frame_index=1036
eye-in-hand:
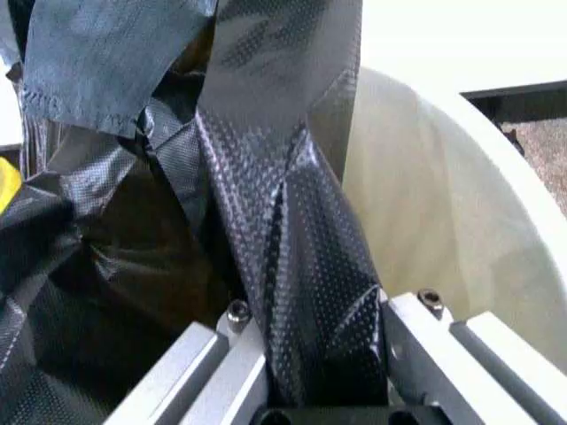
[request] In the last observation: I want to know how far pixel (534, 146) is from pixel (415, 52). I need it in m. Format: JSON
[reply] {"value_m": 0.228}
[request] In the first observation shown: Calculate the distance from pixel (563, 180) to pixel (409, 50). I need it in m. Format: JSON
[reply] {"value_m": 0.263}
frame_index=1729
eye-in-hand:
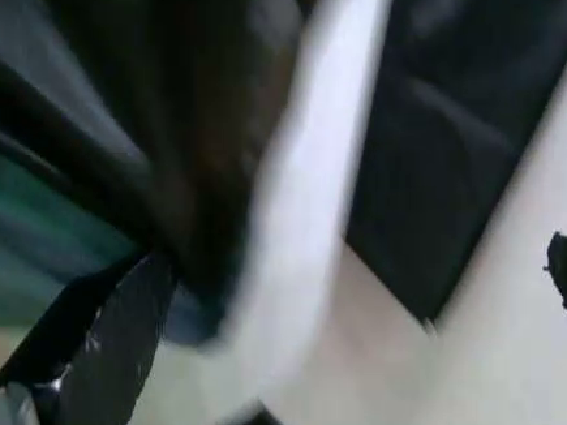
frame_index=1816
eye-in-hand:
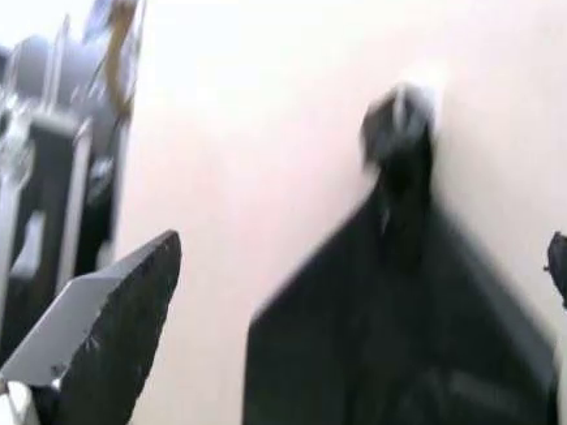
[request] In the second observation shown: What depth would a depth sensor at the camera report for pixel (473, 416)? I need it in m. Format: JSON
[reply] {"value_m": 0.339}
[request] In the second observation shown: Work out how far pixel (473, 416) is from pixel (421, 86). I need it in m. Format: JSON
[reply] {"value_m": 0.210}
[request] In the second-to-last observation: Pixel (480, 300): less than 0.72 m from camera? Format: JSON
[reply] {"value": true}
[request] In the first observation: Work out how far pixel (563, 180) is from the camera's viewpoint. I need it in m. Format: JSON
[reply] {"value_m": 0.403}
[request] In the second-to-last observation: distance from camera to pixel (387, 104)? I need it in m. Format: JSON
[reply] {"value_m": 0.324}
